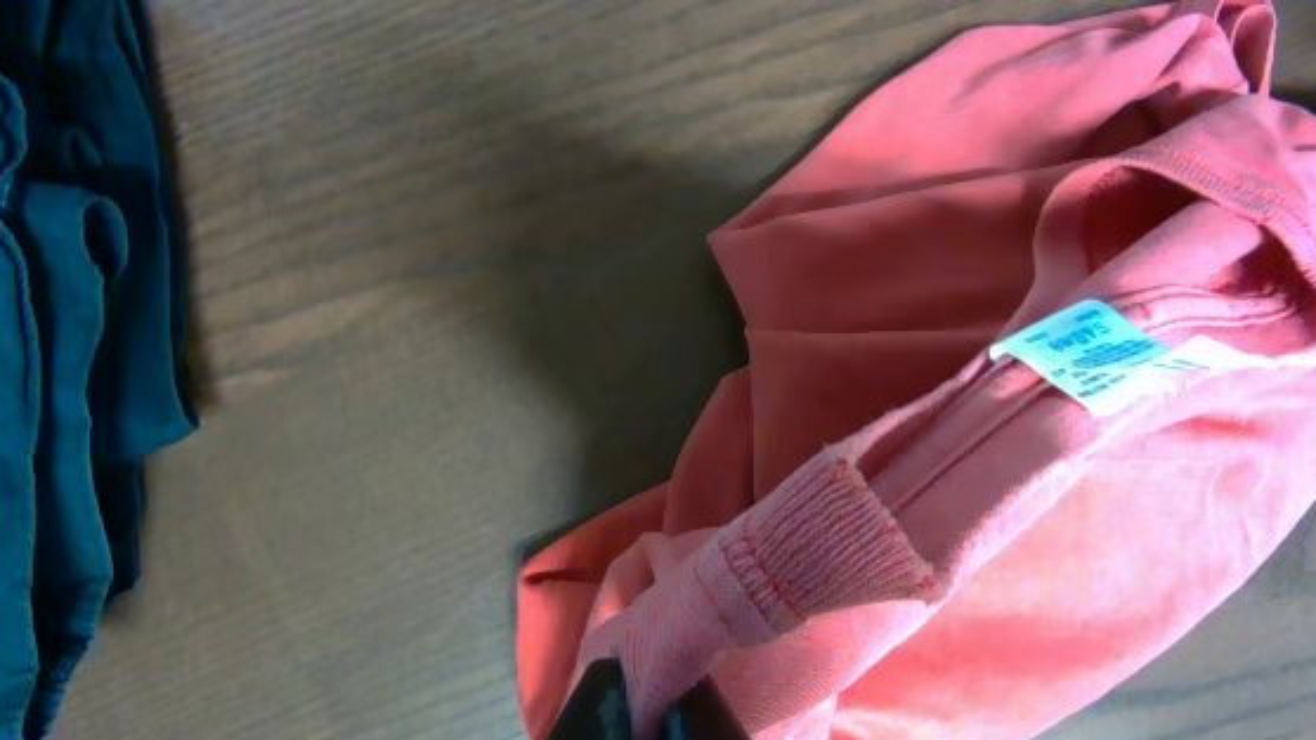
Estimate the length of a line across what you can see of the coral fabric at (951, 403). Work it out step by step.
True span: about 20.7 cm
Opposite edges: (765, 191), (1164, 647)
Span in pixels = sqrt((1164 - 765)^2 + (647 - 191)^2) = 606 px
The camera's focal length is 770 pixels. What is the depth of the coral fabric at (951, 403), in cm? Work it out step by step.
Depth = focal length * true span / span in pixels = 770 * 20.7 / 606 = 26.3 cm
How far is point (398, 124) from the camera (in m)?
0.295
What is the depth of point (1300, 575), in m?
0.279
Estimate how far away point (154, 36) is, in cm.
29.8
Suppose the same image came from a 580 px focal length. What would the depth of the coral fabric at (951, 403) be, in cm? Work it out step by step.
Depth = focal length * true span / span in pixels = 580 * 20.7 / 606 = 19.8 cm
